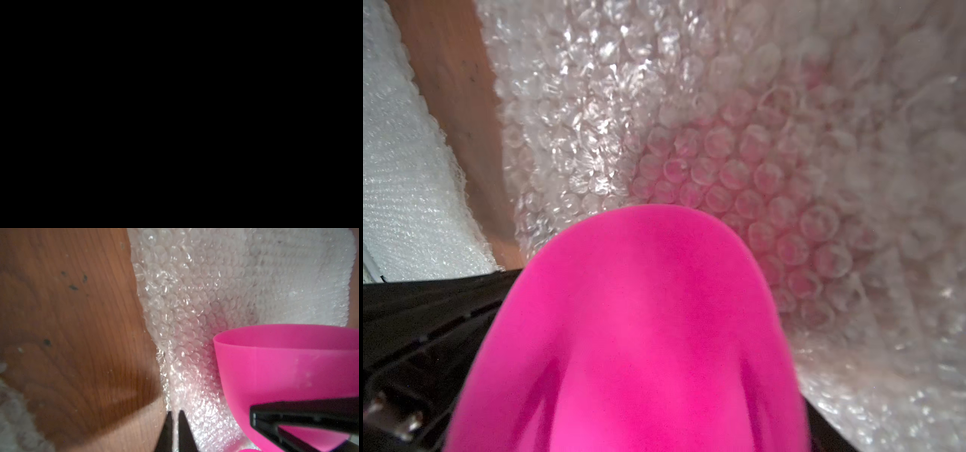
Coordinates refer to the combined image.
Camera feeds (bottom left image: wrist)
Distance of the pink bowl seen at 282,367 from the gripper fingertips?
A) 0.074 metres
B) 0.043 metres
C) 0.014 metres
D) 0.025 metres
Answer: A
